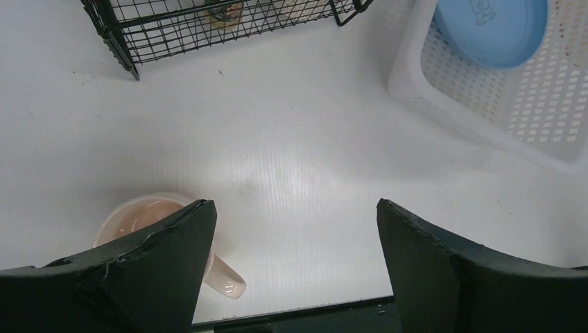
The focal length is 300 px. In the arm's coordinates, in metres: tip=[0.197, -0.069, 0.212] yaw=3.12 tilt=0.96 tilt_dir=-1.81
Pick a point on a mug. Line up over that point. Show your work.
Mug: pixel (223, 279)
Going straight down, the gripper lands at: (245, 194)
Error right in the image ≈ -0.025 m
Error up in the image ≈ -0.081 m
Image right, in the arm's axes = (cos(yaw), sin(yaw)) = (cos(3.12), sin(3.12)) = (-1.000, 0.022)
Image up, in the arm's axes = (-sin(yaw), cos(yaw)) = (-0.022, -1.000)
Move = error right × image right + error up × image up = -0.025 × (-1.000, 0.022) + (-0.081) × (-0.022, -1.000) = (0.027, 0.080) m
Target = tip + move = (0.197, -0.069) + (0.027, 0.080) = (0.224, 0.011) m
Length of the move = √(0.027² + 0.080²) = 0.084 m
Already lined up (within 0.02 m)? 0.084 ≥ 0.02, so no
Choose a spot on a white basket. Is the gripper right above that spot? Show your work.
White basket: pixel (513, 109)
Going straight down, the gripper lands at: (245, 194)
Error right in the image ≈ 0.379 m
Error up in the image ≈ 0.120 m
Image right, in the arm's axes = (cos(yaw), sin(yaw)) = (cos(3.12), sin(3.12)) = (-1.000, 0.022)
Image up, in the arm's axes = (-sin(yaw), cos(yaw)) = (-0.022, -1.000)
Move = error right × image right + error up × image up = 0.379 × (-1.000, 0.022) + 0.120 × (-0.022, -1.000) = (-0.382, -0.112) m
Target = tip + move = (0.197, -0.069) + (-0.382, -0.112) = (-0.185, -0.181) m
Length of the move = √((-0.382)² + (-0.112)²) = 0.398 m
Lined up (within 0.02 m)? 0.398 ≥ 0.02, so no
